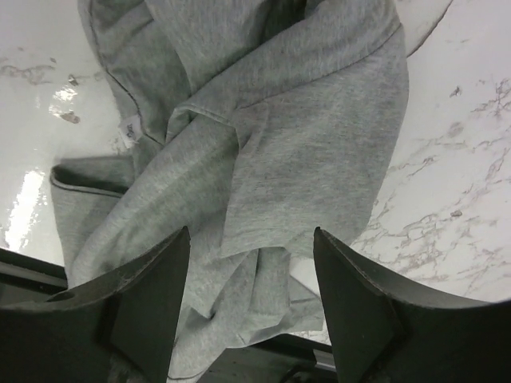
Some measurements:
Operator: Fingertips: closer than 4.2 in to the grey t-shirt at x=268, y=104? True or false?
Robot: True
